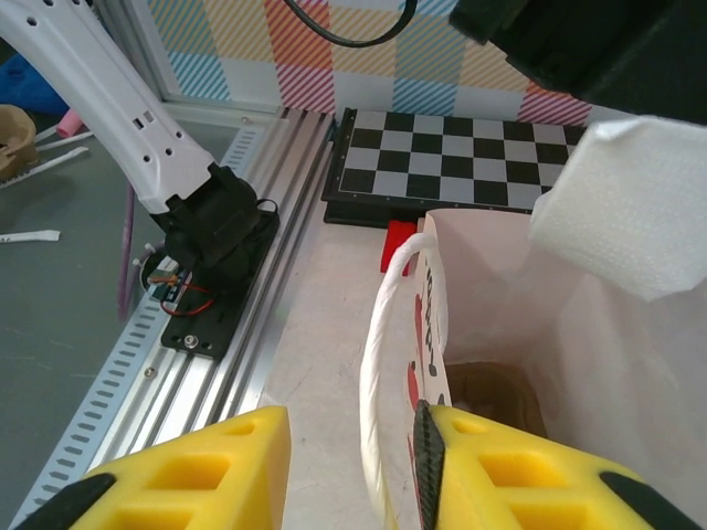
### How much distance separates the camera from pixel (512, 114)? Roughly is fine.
592 mm.

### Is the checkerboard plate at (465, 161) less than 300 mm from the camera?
No.

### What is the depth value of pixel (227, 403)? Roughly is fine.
420 mm.

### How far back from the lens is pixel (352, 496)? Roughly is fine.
372 mm.

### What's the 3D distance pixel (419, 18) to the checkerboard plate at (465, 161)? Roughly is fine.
179 mm.

